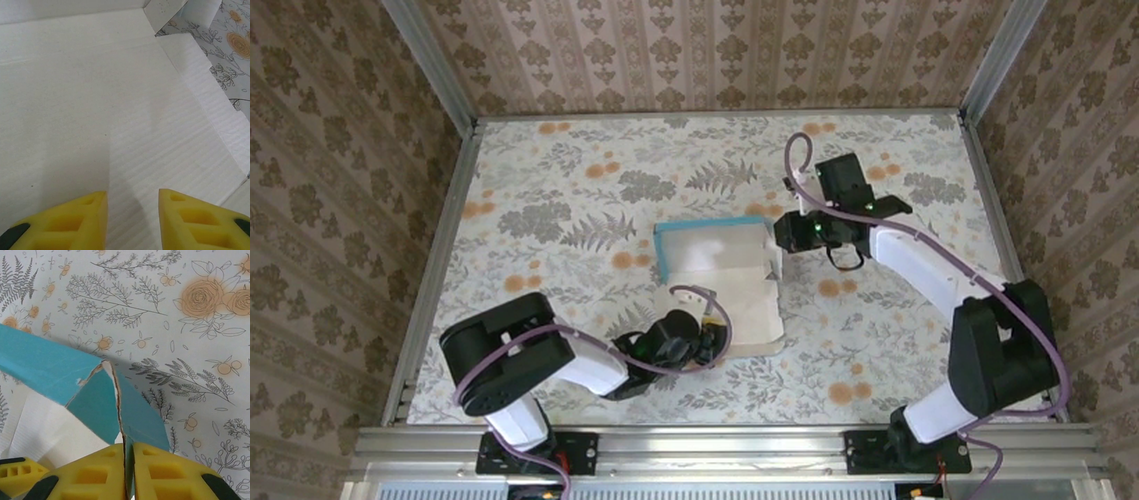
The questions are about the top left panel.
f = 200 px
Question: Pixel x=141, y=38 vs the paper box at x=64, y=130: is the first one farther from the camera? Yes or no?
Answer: yes

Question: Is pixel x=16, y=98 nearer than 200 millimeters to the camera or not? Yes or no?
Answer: yes

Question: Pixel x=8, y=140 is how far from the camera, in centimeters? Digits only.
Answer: 9.7

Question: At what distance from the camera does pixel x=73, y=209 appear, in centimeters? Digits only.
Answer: 7.4

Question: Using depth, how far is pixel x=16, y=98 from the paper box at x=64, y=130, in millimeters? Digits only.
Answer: 30

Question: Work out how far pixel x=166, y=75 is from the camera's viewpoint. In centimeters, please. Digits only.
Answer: 15.7

